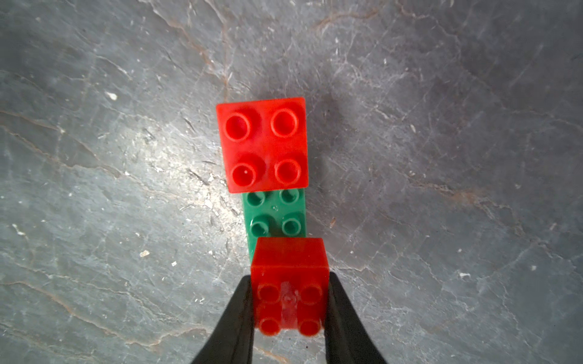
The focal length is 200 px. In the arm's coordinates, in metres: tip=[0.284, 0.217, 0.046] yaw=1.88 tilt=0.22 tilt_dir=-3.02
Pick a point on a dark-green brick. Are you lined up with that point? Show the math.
Dark-green brick: pixel (274, 214)
Spot straight below the gripper: (288, 293)
Error right in the image ~ -0.007 m
Error up in the image ~ 0.032 m
Image right, in the arm's axes = (cos(yaw), sin(yaw)) = (cos(1.88), sin(1.88)) = (-0.304, 0.953)
Image up, in the arm's axes = (-sin(yaw), cos(yaw)) = (-0.953, -0.304)
Move = error right * image right + error up * image up = -0.007 * (-0.304, 0.953) + 0.032 * (-0.953, -0.304) = (-0.028, -0.016) m
Target = tip + move = (0.284, 0.217) + (-0.028, -0.016) = (0.256, 0.201) m
Length of the move = sqrt((-0.028)**2 + (-0.016)**2) = 0.032 m
Lined up (within 0.02 m)? 0.032 >= 0.02, so no
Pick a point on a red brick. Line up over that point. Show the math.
Red brick: pixel (288, 257)
Spot straight below the gripper: (288, 293)
Error right in the image ~ -0.001 m
Error up in the image ~ 0.020 m
Image right, in the arm's axes = (cos(yaw), sin(yaw)) = (cos(1.88), sin(1.88)) = (-0.304, 0.953)
Image up, in the arm's axes = (-sin(yaw), cos(yaw)) = (-0.953, -0.304)
Move = error right * image right + error up * image up = -0.001 * (-0.304, 0.953) + 0.020 * (-0.953, -0.304) = (-0.019, -0.007) m
Target = tip + move = (0.284, 0.217) + (-0.019, -0.007) = (0.265, 0.210) m
Length of the move = sqrt((-0.019)**2 + (-0.007)**2) = 0.02025 m
Lined up before moving (within 0.02 m)? 0.02025 >= 0.02, so no
